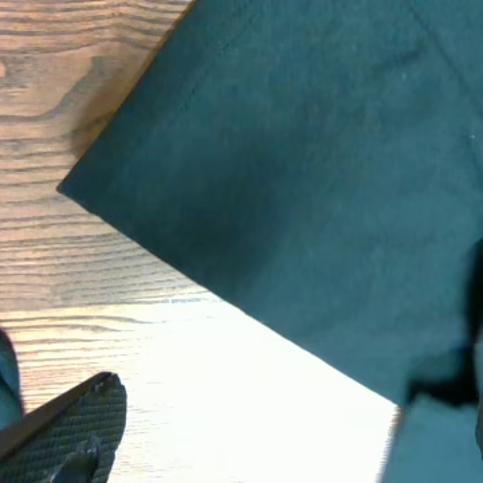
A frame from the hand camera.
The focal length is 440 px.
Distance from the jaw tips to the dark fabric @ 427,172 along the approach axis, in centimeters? 14.4 centimeters.
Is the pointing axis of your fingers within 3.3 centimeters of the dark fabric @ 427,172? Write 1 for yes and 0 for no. 0
